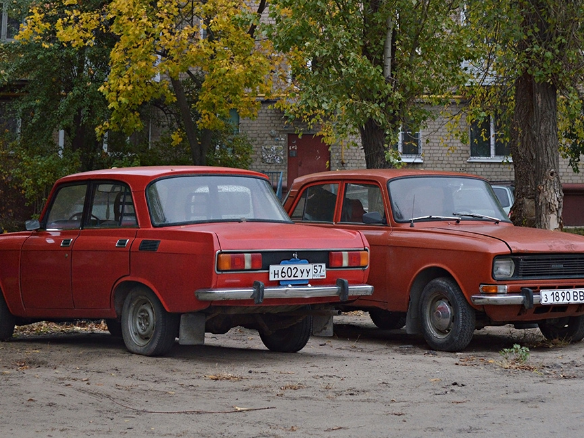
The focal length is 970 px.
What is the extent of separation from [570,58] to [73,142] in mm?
18287

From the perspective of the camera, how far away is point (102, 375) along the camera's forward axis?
7198 mm

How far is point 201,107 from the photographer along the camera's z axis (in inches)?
978

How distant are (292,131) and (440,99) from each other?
52.8ft

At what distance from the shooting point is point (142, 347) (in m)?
8.12

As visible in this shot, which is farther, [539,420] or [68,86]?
[68,86]

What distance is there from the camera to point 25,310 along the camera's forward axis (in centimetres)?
929

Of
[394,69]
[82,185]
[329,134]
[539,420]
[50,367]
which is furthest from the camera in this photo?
[329,134]

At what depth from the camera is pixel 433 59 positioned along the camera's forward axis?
16.7 meters

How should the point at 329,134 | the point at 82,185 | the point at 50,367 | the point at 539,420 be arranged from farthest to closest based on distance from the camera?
the point at 329,134 → the point at 82,185 → the point at 50,367 → the point at 539,420

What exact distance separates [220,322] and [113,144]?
73.4 feet

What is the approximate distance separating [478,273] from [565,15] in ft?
25.8

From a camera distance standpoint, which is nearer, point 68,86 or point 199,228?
point 199,228

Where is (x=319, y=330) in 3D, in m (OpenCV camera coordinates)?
(0.25, 1.01, 8.75)

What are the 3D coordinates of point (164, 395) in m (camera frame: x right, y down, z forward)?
(-0.84, 1.17, 6.41)

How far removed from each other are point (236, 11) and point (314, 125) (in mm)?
9719

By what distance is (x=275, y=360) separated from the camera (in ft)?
26.9

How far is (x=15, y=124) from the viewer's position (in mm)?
31596

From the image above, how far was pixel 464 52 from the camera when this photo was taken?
55.9 ft

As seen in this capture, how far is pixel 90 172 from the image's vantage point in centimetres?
907

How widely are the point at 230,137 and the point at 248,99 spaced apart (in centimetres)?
566

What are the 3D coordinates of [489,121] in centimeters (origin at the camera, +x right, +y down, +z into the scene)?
(482, -239, 2373)
